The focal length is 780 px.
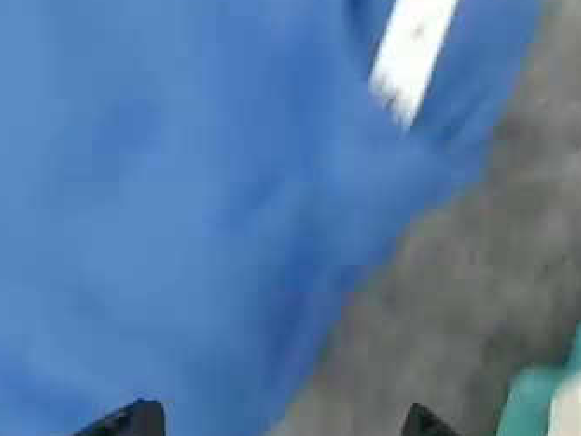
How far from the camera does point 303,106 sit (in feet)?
0.594

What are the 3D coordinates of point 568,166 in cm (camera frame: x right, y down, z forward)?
(6.7, -1.2, 20.0)

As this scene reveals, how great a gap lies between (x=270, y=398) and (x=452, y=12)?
9.7 cm

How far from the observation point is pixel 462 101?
0.187 meters

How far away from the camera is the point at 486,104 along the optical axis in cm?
18.9

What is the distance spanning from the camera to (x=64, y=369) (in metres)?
0.175

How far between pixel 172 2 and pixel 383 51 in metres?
0.048

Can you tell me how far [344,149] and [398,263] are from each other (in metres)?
0.032

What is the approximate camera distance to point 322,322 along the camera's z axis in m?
0.188

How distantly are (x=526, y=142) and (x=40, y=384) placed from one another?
0.129 metres

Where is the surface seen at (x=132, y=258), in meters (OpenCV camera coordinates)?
(-0.037, 0.009, 0.178)

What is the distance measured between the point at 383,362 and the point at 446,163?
5.0cm

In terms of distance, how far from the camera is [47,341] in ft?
0.570

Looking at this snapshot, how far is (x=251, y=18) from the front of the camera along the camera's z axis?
0.180 meters

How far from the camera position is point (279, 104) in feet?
0.596

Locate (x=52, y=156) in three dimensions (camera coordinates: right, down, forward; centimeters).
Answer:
(-5.3, -1.4, 17.3)

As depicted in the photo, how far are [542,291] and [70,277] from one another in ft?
0.379

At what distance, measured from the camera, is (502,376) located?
0.653ft
